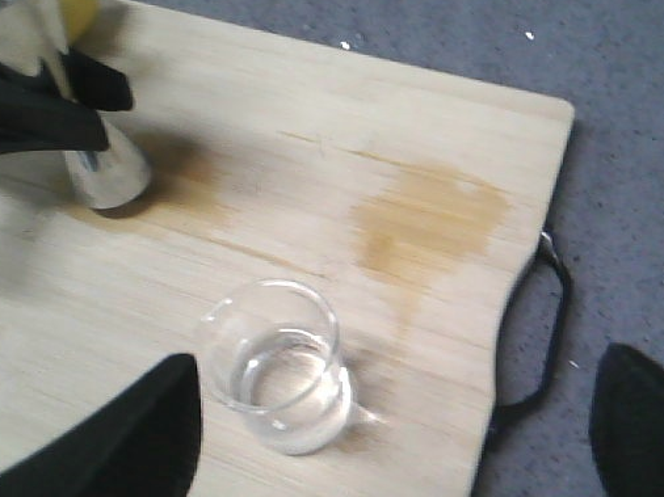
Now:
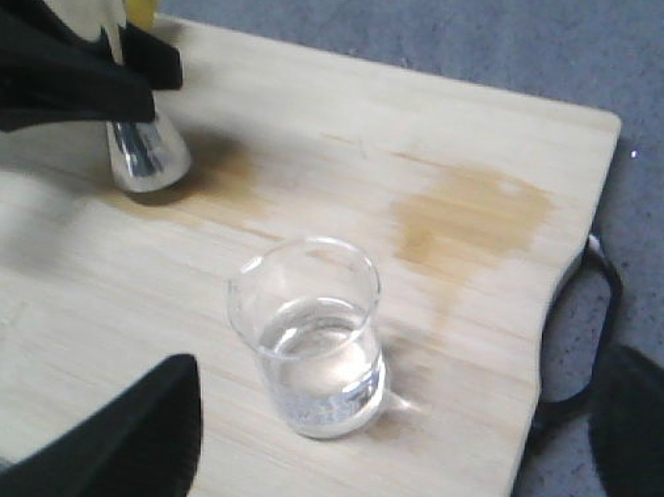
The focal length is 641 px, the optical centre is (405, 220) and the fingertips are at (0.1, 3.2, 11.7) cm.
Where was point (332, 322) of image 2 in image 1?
[298, 342]
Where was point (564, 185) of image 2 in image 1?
[519, 182]
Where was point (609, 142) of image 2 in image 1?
[563, 133]
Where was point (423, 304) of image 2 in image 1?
[385, 314]
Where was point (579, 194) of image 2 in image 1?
[533, 192]
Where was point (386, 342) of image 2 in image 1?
[352, 355]
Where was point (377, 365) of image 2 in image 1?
[342, 382]
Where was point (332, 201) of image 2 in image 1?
[294, 206]
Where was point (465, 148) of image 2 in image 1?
[422, 144]
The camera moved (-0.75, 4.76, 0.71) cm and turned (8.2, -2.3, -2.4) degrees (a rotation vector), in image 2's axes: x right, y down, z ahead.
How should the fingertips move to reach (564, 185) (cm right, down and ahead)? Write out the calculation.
In image 1: (519, 182)
Lens distortion: small
Corrected for the turn = (519, 182) rotated by (-8.2, 2.3, 2.4) degrees = (546, 279)
Disparity in y = 279 − 185 = 94 px
Pixels from centre = 279 − 220 = 59 px
Depth = (focal length × move down − pixels from centre × move ahead) ÷ disparity = (641 × 4.76 − 59 × 0.71) ÷ 94 = (3051.16 − 41.89) ÷ 94 = 3009.27 ÷ 94 = 32.0 cm
Right of the camera = (x − centre x) × depth ÷ focal length = (564 − 405) × 32.0 ÷ 641 = 7.9 cm
Down from the camera = (y − centre y) × depth ÷ focal length = (185 − 220) × 32.0 ÷ 641 = -1.7 cm
Offset = (right, down, depth) − fingertips = (7.9, -1.7, 32.0) − (0.1, 3.2, 11.7) = (7.8, -4.9, 20.3) cm
Would closing now pinch that exact spot? no
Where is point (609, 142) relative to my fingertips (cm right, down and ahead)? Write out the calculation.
In image 1: (563, 133)
Lens distortion: small
Corrected for the turn = (563, 133) rotated by (-8.2, 2.3, 2.4) degrees = (591, 232)
Disparity in y = 232 − 142 = 90 px
Pixels from centre = 232 − 220 = 12 px
Depth = (focal length × move down − pixels from centre × move ahead) ÷ disparity = (641 × 4.76 − 12 × 0.71) ÷ 90 = (3051.16 − 8.52) ÷ 90 = 3042.64 ÷ 90 = 33.8 cm
Right of the camera = (x − centre x) × depth ÷ focal length = (609 − 405) × 33.8 ÷ 641 = 10.8 cm
Down from the camera = (y − centre y) × depth ÷ focal length = (142 − 220) × 33.8 ÷ 641 = -4.1 cm
Offset = (right, down, depth) − fingertips = (10.8, -4.1, 33.8) − (0.1, 3.2, 11.7) = (10.7, -7.3, 22.1) cm
Would closing now pinch that exact spot? no
